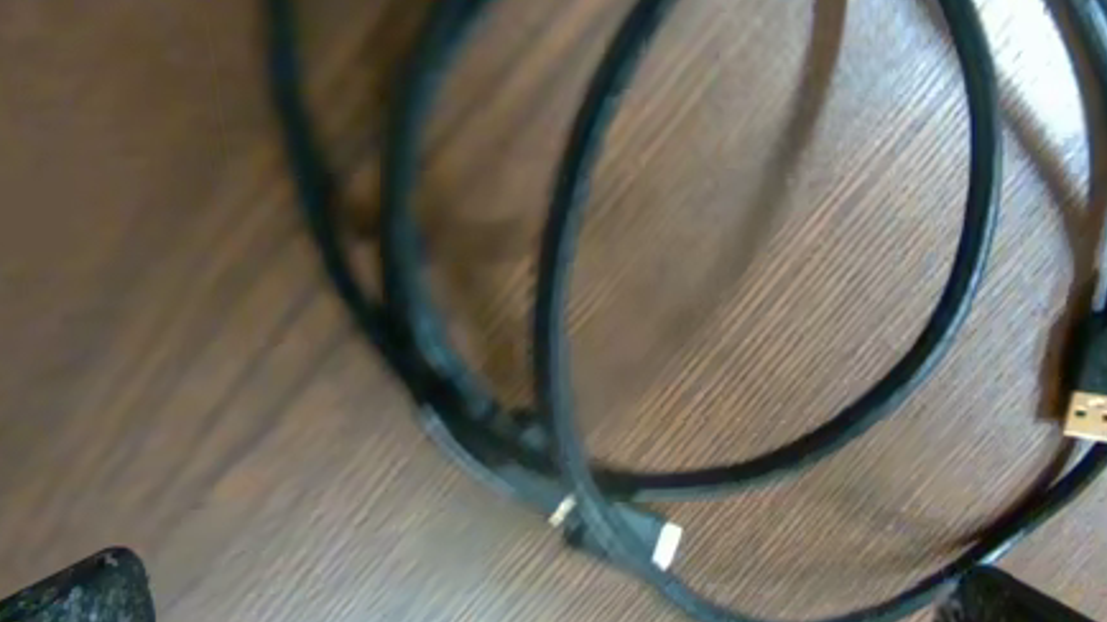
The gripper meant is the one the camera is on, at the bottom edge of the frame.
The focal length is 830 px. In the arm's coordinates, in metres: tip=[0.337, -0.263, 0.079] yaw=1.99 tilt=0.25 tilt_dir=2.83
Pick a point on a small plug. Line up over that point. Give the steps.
Small plug: at (631, 534)
Spot straight below the gripper: (491, 358)
Offset right in the picture ≈ 0.031 m
Offset up in the picture ≈ -0.042 m
Picture right, in the arm's axes = (cos(yaw), sin(yaw)) = (cos(1.99), sin(1.99)) = (-0.407, 0.913)
Picture up, in the arm's axes = (-sin(yaw), cos(yaw)) = (-0.913, -0.407)
Move = offset right × picture right + offset up × picture up = 0.031 × (-0.407, 0.913) + (-0.042) × (-0.913, -0.407) = (0.026, 0.045) m
Goal = tip + move = (0.337, -0.263) + (0.026, 0.045) = (0.363, -0.218) m
Distance to move = √(0.026² + 0.045²) = 0.052 m
Lined up to begin with (within 0.02 m)? 0.052 ≥ 0.02, so no
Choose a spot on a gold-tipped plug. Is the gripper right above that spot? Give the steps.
Gold-tipped plug: at (1100, 404)
Spot straight below the gripper: (491, 358)
Offset right in the picture ≈ 0.152 m
Offset up in the picture ≈ -0.017 m
Picture right, in the arm's axes = (cos(yaw), sin(yaw)) = (cos(1.99), sin(1.99)) = (-0.407, 0.913)
Picture up, in the arm's axes = (-sin(yaw), cos(yaw)) = (-0.913, -0.407)
Move = offset right × picture right + offset up × picture up = 0.152 × (-0.407, 0.913) + (-0.017) × (-0.913, -0.407) = (-0.046, 0.146) m
Goal = tip + move = (0.337, -0.263) + (-0.046, 0.146) = (0.291, -0.117) m
Distance to move = √((-0.046)² + 0.146²) = 0.153 m
Lined up (within 0.02 m)? 0.153 ≥ 0.02, so no
